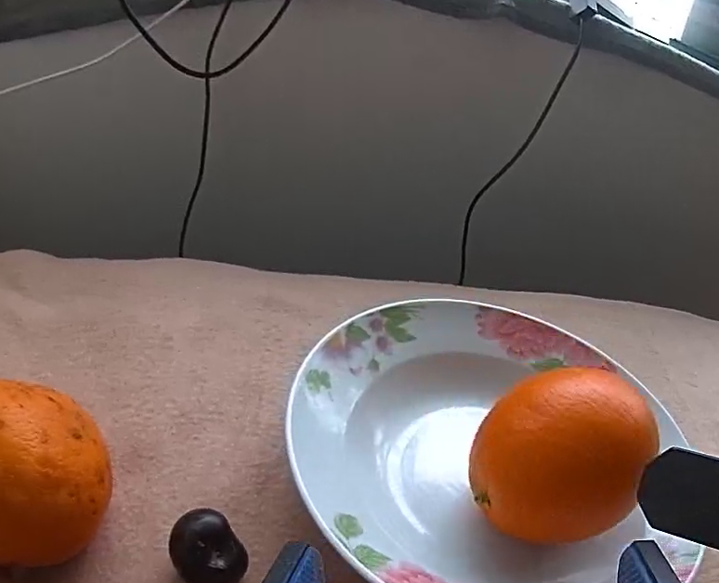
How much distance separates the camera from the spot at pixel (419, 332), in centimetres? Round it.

Roughly 27 centimetres.

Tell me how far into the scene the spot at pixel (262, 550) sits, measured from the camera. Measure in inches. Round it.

Roughly 7 inches.

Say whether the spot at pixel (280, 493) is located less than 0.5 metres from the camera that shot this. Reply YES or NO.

YES.

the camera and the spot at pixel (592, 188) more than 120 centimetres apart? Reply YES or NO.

NO.

